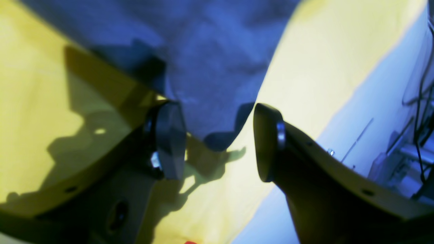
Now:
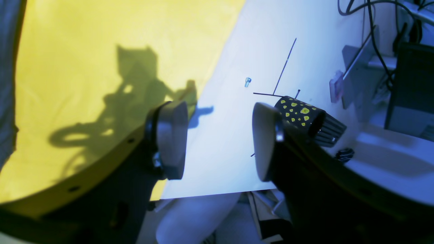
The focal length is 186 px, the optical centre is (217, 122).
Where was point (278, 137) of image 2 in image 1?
on the gripper
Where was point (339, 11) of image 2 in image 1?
[402, 101]
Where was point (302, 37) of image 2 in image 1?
[373, 118]
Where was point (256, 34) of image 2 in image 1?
[350, 110]
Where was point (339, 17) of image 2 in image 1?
[400, 106]
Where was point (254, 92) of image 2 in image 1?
hidden
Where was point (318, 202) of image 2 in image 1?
on the gripper
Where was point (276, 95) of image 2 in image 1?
hidden
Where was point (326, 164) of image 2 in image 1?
on the gripper
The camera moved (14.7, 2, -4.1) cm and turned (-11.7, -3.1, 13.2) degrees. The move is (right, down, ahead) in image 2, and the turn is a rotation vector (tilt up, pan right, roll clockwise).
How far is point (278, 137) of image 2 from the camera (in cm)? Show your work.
Match in image 1: it moves with the camera, so can't triangulate
Estimated depth ~ 8.4 cm
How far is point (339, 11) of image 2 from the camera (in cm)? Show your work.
Match in image 1: (402, 101)
Lens distortion: small
Corrected for the turn = (402, 101) rotated by (11.7, 3.1, -13.2) degrees = (422, 9)
Shift in x = 422 - 339 = 83 px
Pixels from centre = 422 - 217 = 205 px
Depth = (focal length * move right - pixels from centre * move ahead) / shift = (186 * 14.7 - 205 * (-4.1)) / 83 = (2734.2 - (-840.5)) / 83 = 3574.7 / 83 = 43.1 cm
